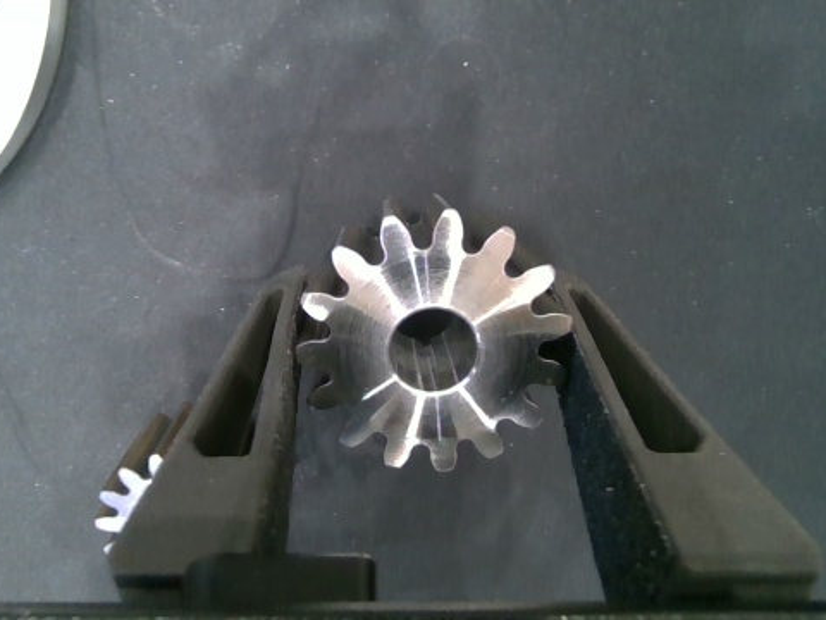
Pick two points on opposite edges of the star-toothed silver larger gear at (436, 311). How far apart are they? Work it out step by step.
Real size ~ 4.3 cm
Edge pixels: (423, 444), (447, 208)
Size in pixels = sqrt((447 - 423)**2 + (444 - 208)**2) = 237 px
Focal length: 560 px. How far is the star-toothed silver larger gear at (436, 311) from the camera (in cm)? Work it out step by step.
Distance = focal length * real size / size in pixels = 560 * 4.3 / 237 = 10.2 cm
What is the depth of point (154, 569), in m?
0.06
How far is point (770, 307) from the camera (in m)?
0.14
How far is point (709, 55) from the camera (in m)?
0.12
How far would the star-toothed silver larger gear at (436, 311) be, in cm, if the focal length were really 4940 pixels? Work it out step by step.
Distance = focal length * real size / size in pixels = 4940 * 4.3 / 237 = 89.6 cm
